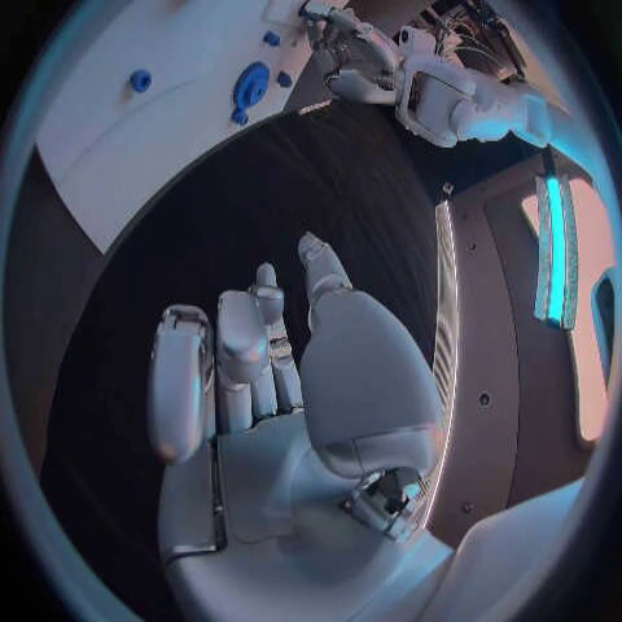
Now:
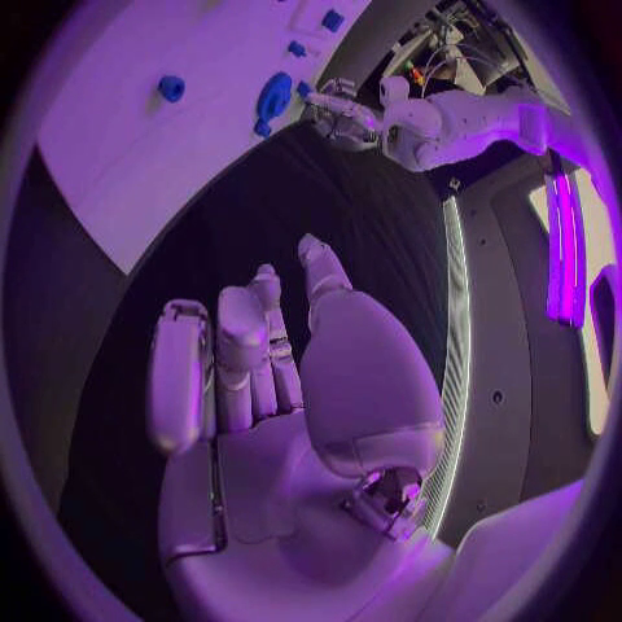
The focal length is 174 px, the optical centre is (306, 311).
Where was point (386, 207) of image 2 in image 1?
[377, 207]
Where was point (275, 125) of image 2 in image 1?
[252, 114]
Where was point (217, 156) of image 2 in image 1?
[193, 142]
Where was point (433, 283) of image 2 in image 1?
[422, 284]
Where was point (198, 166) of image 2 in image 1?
[174, 151]
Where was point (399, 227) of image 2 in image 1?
[389, 227]
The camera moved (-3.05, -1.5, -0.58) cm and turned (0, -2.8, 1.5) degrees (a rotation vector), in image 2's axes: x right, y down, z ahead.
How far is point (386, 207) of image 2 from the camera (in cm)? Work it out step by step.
In image 1: (377, 207)
Lens distortion: too large to triangulate
Estimated depth ≈ 105.2 cm
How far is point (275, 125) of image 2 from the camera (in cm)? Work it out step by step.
In image 1: (252, 114)
Lens distortion: too large to triangulate
Estimated depth ≈ 23.4 cm
